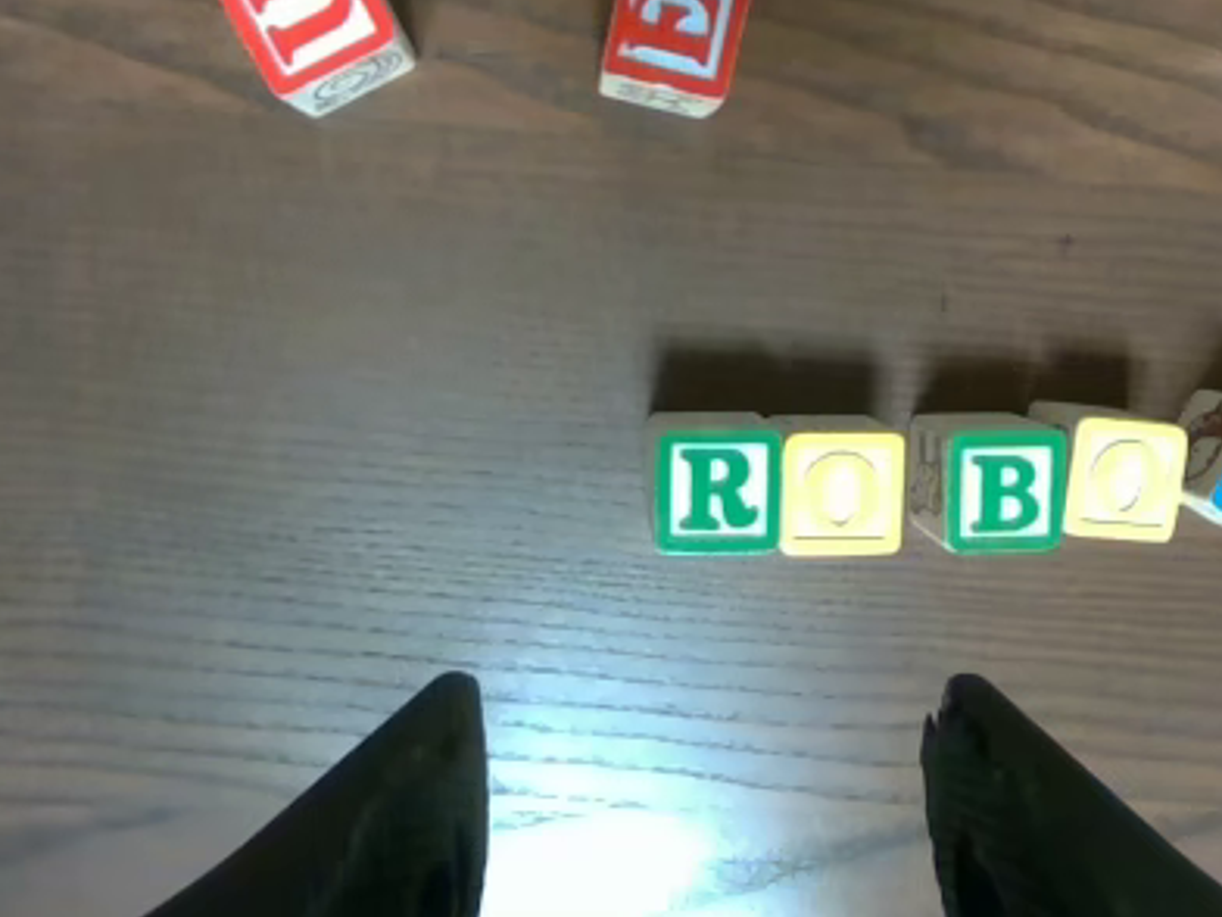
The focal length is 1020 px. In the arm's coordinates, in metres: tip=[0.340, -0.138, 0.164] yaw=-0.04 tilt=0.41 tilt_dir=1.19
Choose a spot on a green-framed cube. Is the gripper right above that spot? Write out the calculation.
Green-framed cube: pixel (715, 450)
Spot straight below the gripper: (602, 454)
Error right in the image ≈ 0.025 m
Error up in the image ≈ 0.006 m
Image right, in the arm's axes = (cos(yaw), sin(yaw)) = (cos(-0.04), sin(-0.04)) = (0.999, -0.040)
Image up, in the arm's axes = (-sin(yaw), cos(yaw)) = (0.040, 0.999)
Move = error right × image right + error up × image up = 0.025 × (0.999, -0.040) + 0.006 × (0.040, 0.999) = (0.025, 0.005) m
Goal = tip + move = (0.340, -0.138) + (0.025, 0.005) = (0.365, -0.133) m
Length of the move = √(0.025² + 0.005²) = 0.025 m
Lined up (within 0.02 m)? 0.025 ≥ 0.02, so no
